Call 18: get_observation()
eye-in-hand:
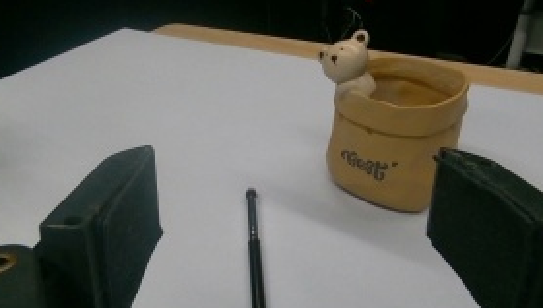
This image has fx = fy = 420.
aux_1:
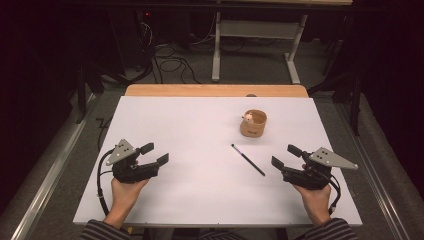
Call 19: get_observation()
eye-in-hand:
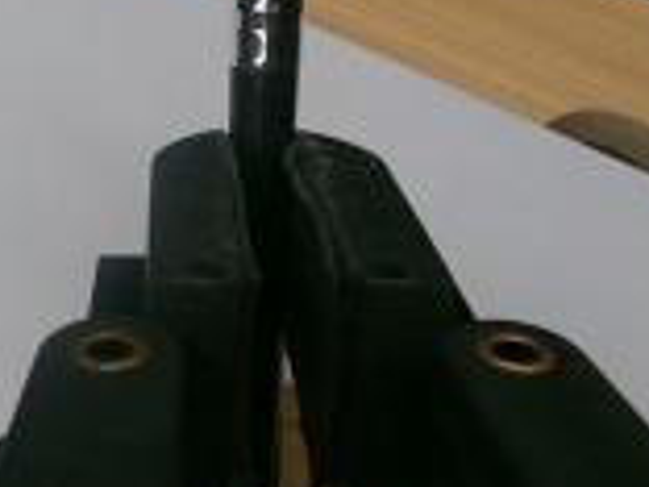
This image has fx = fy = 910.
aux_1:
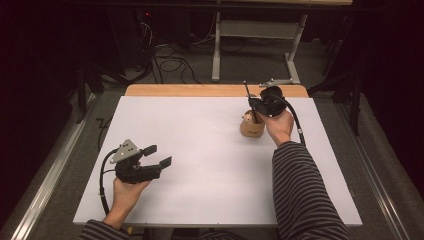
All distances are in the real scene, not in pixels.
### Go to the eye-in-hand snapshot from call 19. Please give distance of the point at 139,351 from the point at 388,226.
approx 2.8 cm

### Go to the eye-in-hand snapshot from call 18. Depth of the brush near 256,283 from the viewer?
It's 23.2 cm away.

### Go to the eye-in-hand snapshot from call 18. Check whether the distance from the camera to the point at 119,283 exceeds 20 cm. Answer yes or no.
No.

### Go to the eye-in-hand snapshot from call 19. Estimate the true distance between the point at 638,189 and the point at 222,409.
roughly 21.9 cm

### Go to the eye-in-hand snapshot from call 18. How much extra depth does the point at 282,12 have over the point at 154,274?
Looks like 136.0 cm.

